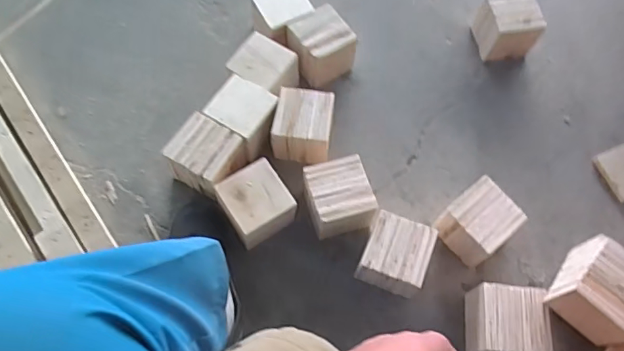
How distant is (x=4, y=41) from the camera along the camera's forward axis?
101.3 cm

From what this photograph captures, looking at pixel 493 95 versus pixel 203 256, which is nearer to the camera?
pixel 203 256

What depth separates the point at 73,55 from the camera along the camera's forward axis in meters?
1.010

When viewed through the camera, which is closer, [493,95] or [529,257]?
[529,257]

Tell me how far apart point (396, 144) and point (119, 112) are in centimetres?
52.3

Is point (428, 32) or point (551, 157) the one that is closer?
point (551, 157)

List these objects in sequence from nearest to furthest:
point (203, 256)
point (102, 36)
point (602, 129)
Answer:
1. point (203, 256)
2. point (602, 129)
3. point (102, 36)

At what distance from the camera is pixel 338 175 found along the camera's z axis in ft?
2.612

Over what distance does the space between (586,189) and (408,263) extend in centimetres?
38.0

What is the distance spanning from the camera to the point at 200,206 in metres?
0.848

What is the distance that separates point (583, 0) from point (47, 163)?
1109mm

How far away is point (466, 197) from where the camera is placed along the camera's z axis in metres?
0.786

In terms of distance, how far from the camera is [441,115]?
0.954 m

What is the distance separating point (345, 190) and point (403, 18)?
42.8 cm

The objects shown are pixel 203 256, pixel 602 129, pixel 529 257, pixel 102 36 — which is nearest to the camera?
pixel 203 256

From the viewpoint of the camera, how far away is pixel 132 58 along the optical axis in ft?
3.292

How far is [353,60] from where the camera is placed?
966 mm

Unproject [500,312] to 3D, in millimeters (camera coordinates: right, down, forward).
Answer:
(268, 195, 721)

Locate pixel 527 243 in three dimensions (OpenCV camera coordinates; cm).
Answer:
(36.4, 11.5, 85.4)

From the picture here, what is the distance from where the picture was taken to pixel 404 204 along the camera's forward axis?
880 mm

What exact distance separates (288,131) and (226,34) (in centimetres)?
33.8

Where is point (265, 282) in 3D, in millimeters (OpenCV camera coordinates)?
(-75, 173, 820)

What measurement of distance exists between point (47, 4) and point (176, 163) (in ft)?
1.792
